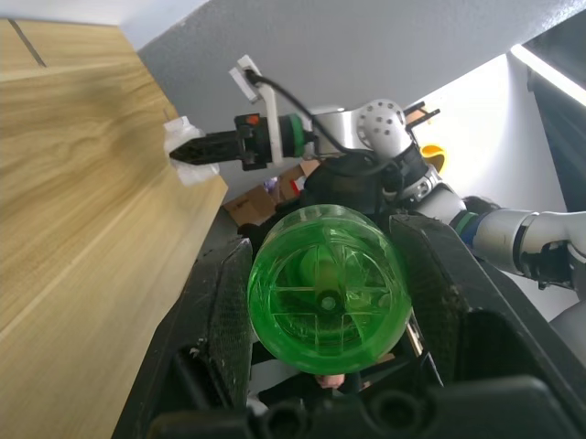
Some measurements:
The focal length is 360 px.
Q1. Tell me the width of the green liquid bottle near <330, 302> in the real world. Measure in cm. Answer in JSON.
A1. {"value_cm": 4.2}

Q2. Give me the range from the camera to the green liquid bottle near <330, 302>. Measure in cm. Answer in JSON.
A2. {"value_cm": 9.7}

